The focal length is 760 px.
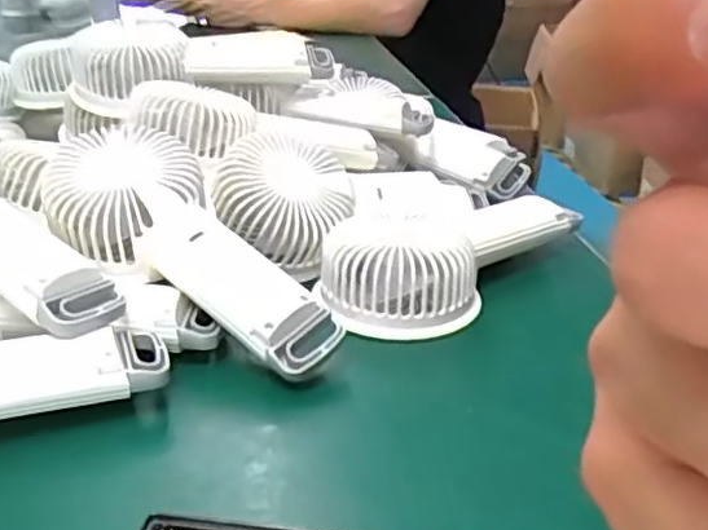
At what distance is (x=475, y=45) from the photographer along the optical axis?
56.84 inches

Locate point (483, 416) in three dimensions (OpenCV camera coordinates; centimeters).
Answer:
(5.5, 6.5, 32.4)

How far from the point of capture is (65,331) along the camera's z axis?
311mm

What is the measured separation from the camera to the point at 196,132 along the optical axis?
47.1cm

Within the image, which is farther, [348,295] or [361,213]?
[361,213]

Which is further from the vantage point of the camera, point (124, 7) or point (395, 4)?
point (124, 7)

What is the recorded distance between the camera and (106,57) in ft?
1.64

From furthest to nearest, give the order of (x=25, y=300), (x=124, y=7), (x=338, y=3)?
(x=124, y=7), (x=338, y=3), (x=25, y=300)

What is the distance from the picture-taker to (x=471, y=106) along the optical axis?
5.110ft

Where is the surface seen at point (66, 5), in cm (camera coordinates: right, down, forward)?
(-50.3, -45.4, 131.8)

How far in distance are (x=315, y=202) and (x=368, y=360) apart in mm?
99

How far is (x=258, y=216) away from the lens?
0.41 meters

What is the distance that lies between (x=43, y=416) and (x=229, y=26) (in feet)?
3.34

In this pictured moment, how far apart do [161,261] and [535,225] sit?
216 mm

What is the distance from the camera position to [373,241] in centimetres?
40.1

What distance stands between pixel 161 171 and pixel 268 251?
74 mm

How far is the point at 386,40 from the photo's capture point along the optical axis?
1.23 metres

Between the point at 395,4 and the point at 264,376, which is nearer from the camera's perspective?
the point at 264,376

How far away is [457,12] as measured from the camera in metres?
1.32

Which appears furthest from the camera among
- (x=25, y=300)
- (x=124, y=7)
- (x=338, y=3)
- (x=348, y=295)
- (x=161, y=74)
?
(x=124, y=7)

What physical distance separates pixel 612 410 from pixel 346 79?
506mm

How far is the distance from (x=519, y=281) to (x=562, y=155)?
94.51 inches

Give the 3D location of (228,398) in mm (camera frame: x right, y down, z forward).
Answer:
(-56, 60, 338)
